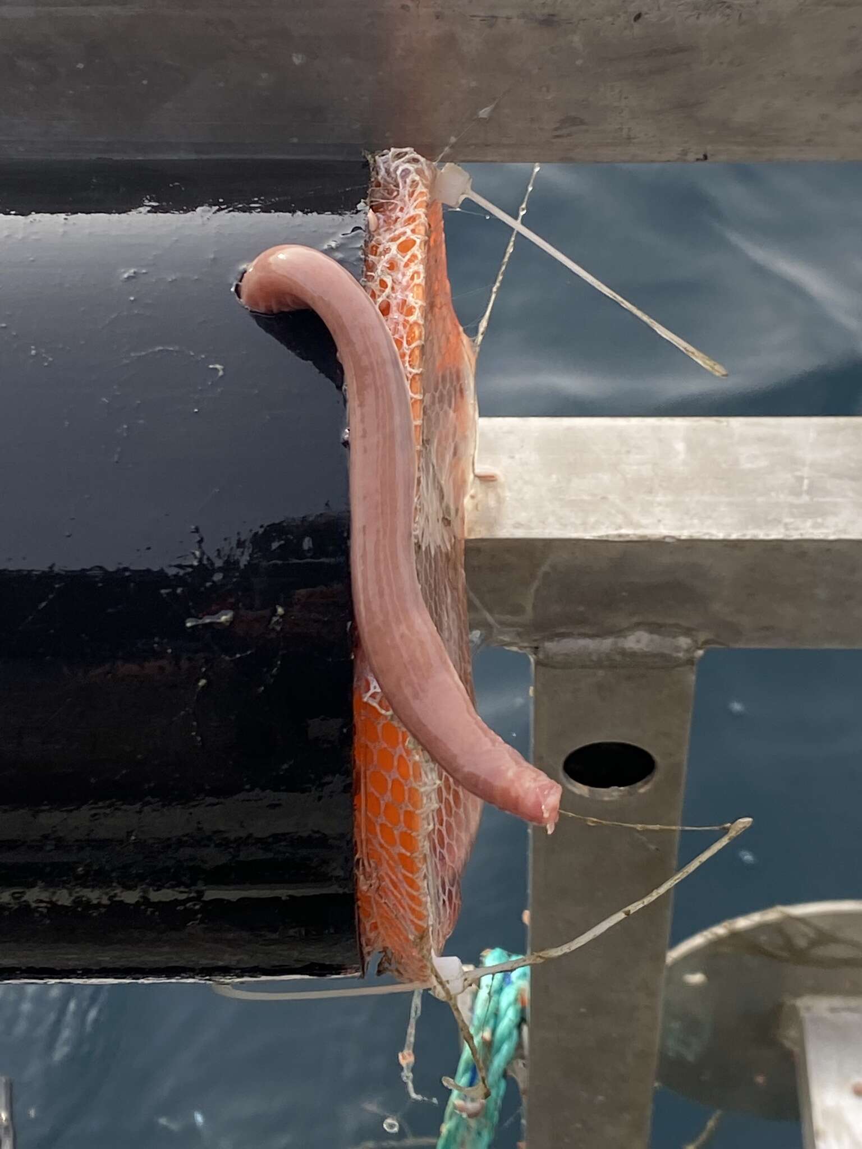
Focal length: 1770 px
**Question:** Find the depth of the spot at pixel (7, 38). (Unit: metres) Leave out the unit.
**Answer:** 0.435

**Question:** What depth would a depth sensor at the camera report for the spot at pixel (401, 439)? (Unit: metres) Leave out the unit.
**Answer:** 0.350

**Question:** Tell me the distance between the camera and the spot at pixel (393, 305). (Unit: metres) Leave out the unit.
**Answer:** 0.377

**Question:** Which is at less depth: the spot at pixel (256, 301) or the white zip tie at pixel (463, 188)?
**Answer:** spot at pixel (256, 301)

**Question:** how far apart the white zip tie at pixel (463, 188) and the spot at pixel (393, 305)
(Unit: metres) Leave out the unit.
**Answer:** 0.070

